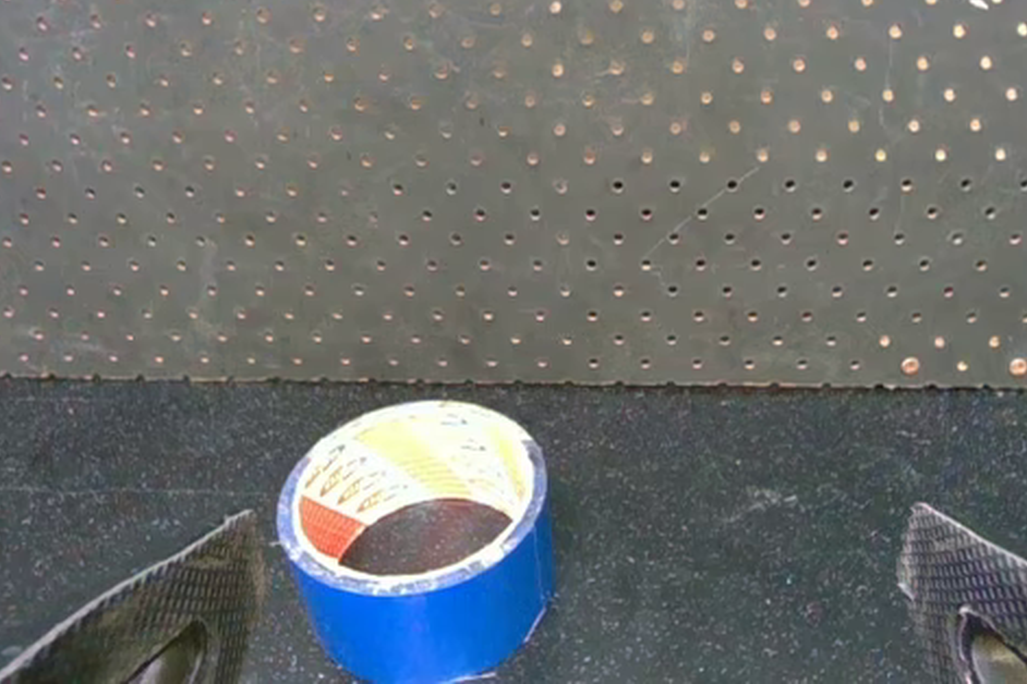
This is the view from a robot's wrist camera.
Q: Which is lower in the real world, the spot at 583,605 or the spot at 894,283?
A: The spot at 583,605 is lower.
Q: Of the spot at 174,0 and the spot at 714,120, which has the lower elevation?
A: The spot at 714,120 is lower.
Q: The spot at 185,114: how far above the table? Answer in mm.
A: Its height is 137 mm.
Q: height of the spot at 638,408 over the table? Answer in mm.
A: It's 0 mm up.
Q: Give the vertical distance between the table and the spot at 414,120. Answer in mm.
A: Its height is 133 mm.
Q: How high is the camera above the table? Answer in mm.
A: The camera is at 230 mm.
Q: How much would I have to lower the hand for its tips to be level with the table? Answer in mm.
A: The drop is 152 mm.
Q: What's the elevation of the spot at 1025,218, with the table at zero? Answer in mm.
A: It's 86 mm up.
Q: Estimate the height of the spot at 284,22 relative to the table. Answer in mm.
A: Its height is 176 mm.
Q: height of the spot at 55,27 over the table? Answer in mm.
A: Its height is 177 mm.
